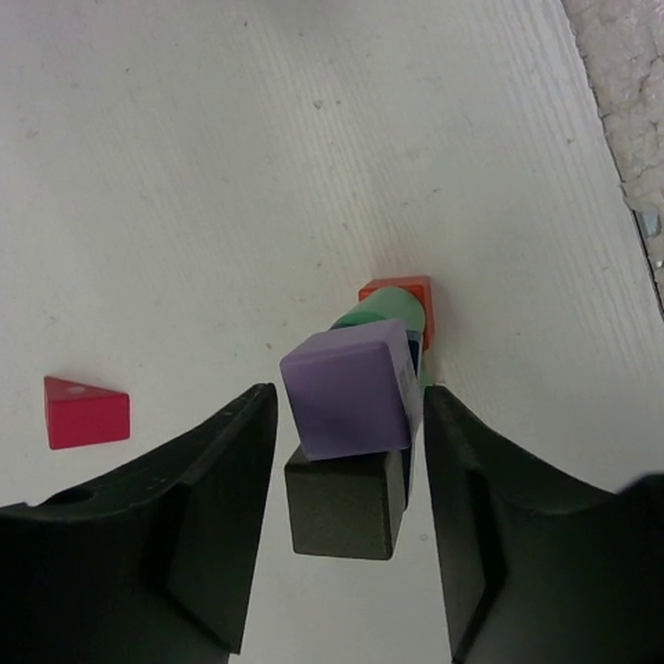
Query: In this frame rotated by 180 degrees, is the red block at (83, 414) to the left or right of the dark block at (345, 501)?
Result: right
Query: After the wrist spins the camera half a turn around its viewing axis, where would the purple block at (352, 383) be relative to the red block at (83, 414): left or right?
Result: left
Query: Suppose a lens blur is added that grows stronger with distance from the camera. Which of the purple block at (352, 383) or the red block at (83, 414) would be more blurred?
Result: the red block
